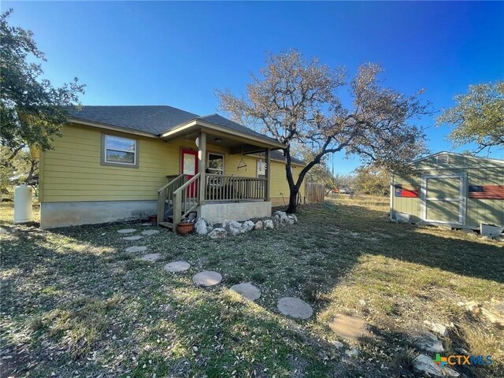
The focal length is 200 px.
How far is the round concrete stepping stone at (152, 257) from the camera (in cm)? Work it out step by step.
Edges: (141, 258), (161, 257)
Real span: about 37.2 cm
Span in the image = sqrt((161 - 141)^2 + (258 - 257)^2) = 20 px
Depth = focal length * real span / span in the image = 200 * 37.2 / 20 = 372.0 cm
